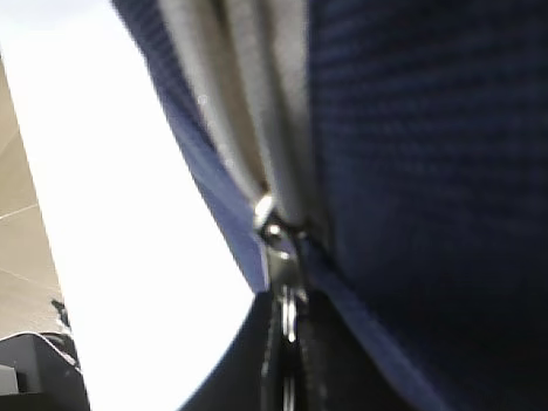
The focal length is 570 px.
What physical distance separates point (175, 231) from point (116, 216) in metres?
0.022

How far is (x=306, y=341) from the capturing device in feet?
0.307

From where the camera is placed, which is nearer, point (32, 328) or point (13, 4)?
point (13, 4)

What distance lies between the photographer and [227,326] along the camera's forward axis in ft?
0.591

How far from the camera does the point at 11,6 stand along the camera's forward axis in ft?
0.826

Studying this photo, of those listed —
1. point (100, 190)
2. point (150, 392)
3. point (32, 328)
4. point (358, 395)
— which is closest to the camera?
point (358, 395)

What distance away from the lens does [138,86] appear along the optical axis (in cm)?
22.5

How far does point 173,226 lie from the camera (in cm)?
19.7

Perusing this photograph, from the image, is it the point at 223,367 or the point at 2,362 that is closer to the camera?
the point at 223,367

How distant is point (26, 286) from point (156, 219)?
886mm

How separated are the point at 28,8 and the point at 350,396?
9.21 inches

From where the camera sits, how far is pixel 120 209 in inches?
7.91

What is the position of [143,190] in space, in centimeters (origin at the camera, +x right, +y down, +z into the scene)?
(-4.6, -0.5, 20.4)

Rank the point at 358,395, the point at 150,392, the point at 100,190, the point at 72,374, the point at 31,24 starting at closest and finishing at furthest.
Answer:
the point at 358,395 → the point at 150,392 → the point at 100,190 → the point at 31,24 → the point at 72,374

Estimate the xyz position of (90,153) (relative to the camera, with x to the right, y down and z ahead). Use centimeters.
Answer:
(-6.7, -1.9, 21.2)

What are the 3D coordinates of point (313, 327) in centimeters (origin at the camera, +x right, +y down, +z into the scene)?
(0.7, 2.1, 9.8)

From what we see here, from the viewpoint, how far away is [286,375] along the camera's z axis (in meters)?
0.100

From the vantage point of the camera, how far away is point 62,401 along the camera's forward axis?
0.755 meters

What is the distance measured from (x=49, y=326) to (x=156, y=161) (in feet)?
2.749

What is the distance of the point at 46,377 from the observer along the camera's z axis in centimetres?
78.5

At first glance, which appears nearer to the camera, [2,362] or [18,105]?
[18,105]

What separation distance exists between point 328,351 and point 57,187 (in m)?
0.147

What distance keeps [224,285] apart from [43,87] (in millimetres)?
111
